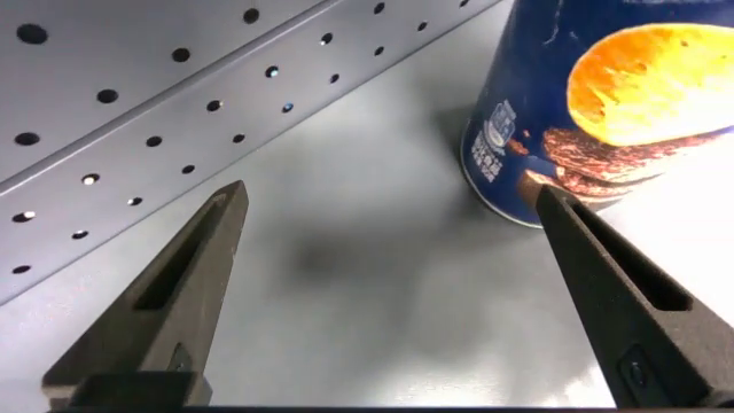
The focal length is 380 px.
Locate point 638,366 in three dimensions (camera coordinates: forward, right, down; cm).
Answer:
(7.9, 5.8, 3.3)

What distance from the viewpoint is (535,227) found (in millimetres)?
158

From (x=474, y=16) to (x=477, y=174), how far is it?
0.096 m

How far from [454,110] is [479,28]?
51mm

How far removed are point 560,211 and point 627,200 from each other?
74 mm

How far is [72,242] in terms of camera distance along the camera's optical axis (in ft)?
0.536

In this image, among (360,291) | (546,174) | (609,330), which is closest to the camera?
(609,330)

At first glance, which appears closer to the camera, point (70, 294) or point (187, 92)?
point (187, 92)

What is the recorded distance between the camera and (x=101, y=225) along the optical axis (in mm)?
166

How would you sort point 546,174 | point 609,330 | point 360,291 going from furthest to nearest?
point 360,291 → point 546,174 → point 609,330

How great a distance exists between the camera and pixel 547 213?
119 mm

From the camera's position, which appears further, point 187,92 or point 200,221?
point 187,92

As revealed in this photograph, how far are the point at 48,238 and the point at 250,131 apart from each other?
0.093 meters

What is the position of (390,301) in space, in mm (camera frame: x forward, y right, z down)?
(157, 11, 37)

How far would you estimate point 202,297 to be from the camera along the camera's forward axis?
0.308 feet

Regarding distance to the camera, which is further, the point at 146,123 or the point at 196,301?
the point at 146,123

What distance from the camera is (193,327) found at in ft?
0.289

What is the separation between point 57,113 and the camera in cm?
11.4

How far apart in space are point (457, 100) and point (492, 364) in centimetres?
11.9

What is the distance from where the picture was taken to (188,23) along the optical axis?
11.4 centimetres

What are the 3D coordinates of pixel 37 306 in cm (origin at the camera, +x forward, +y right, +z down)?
(17.0, -14.9, 4.3)

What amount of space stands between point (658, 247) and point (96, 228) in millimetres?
240

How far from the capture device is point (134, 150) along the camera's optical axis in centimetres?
14.3
